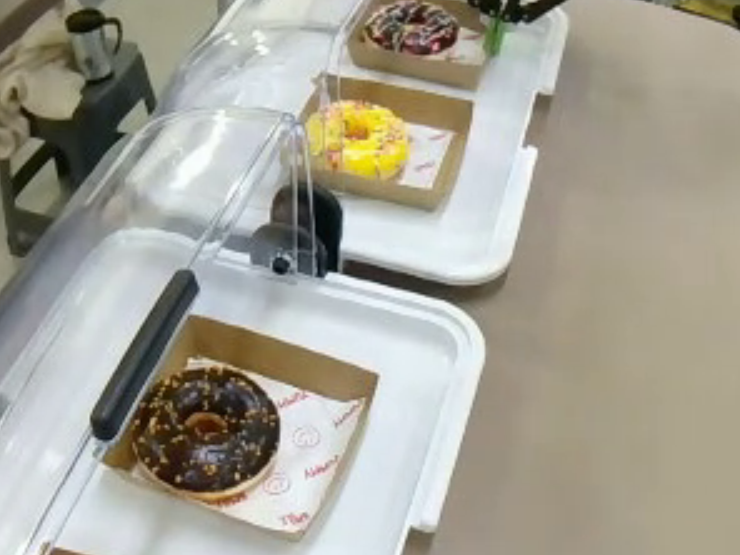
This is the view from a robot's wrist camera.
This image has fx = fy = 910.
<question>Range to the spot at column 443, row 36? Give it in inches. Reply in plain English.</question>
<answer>About 34.9 inches.</answer>
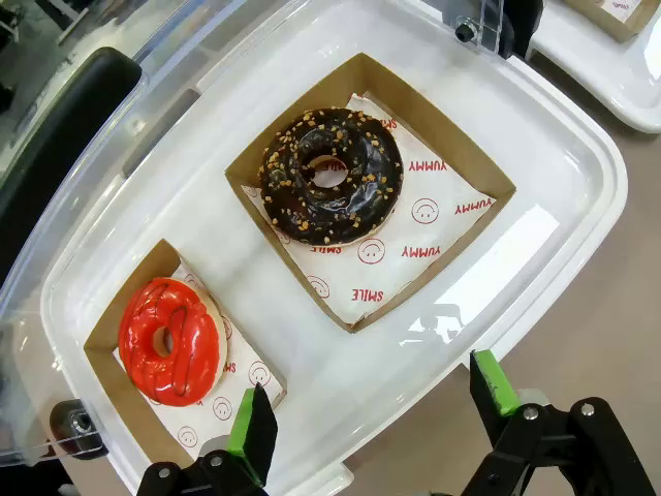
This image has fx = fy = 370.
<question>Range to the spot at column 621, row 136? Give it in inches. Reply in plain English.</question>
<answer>About 8.4 inches.</answer>
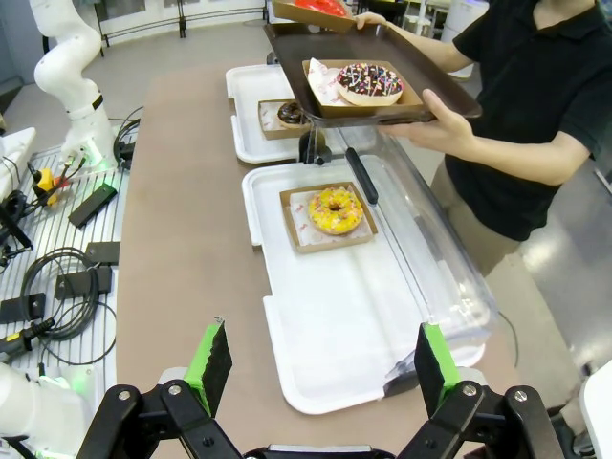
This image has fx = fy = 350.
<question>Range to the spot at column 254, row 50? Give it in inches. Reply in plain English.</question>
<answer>About 114.9 inches.</answer>
